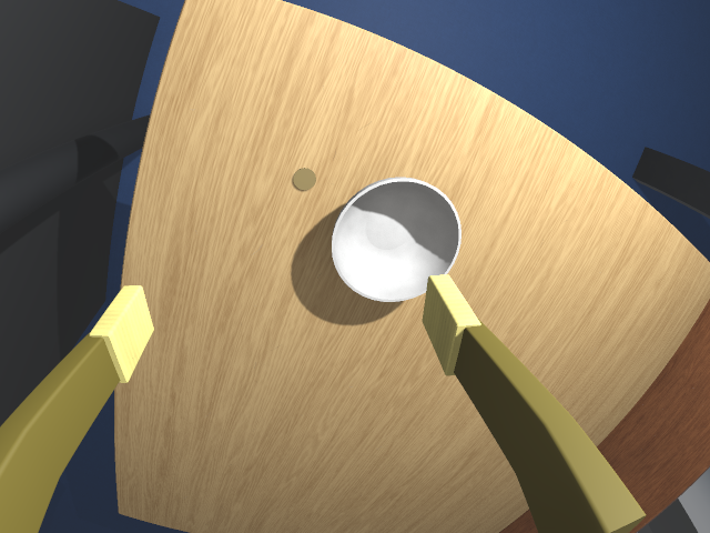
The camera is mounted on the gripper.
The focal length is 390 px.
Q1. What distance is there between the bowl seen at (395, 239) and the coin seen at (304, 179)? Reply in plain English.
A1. The real-world distance between the bowl seen at (395, 239) and the coin seen at (304, 179) is approximately 0.122 m.

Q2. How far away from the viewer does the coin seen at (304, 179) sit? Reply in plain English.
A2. The estimated depth of the coin seen at (304, 179) from the camera is 0.389 m.

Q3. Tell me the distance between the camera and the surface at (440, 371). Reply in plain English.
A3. The distance between the lens and the surface at (440, 371) is 0.547 m.

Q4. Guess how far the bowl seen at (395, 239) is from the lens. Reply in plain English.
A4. The bowl seen at (395, 239) lies at roughly 0.433 m from the camera.

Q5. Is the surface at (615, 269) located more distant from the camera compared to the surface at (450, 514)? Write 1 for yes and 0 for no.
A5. 0

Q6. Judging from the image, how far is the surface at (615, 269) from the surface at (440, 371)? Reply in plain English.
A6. In the real scene, the surface at (615, 269) and the surface at (440, 371) are separated by 0.319 m, point to point.

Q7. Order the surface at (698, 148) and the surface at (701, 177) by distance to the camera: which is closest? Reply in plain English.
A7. The nearer to the camera, of the surface at (698, 148) and the surface at (701, 177), is the surface at (701, 177).

